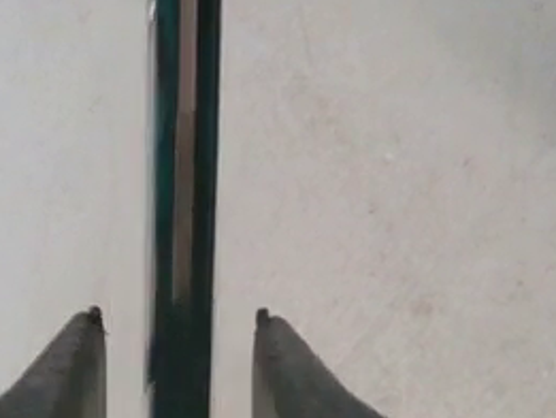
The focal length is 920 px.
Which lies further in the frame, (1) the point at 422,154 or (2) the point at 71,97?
(2) the point at 71,97

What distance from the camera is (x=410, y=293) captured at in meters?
0.25

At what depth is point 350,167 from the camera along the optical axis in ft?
0.86

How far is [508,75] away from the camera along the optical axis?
0.24m

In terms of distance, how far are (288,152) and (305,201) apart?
16mm

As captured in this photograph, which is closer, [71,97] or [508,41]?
[508,41]

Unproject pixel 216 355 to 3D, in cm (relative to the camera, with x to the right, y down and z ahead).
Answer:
(-2.0, 4.5, 28.3)

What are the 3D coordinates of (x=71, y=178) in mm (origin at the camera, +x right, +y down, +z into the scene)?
(-72, -11, 313)

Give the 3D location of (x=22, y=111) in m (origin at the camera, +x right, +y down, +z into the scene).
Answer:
(-0.092, -0.035, 0.325)

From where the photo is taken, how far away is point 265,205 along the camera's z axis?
27.6 centimetres

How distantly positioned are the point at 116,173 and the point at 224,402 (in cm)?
8.4

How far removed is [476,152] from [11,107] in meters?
0.17

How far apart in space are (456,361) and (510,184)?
0.158 ft

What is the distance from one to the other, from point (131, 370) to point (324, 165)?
94mm

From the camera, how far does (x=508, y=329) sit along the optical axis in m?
0.24

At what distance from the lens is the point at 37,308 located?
12.54 inches

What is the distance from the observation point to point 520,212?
24.1cm

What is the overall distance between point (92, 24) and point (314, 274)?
118 mm

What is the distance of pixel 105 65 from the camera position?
1.010ft

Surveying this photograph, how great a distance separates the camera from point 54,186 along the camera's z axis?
1.038 ft
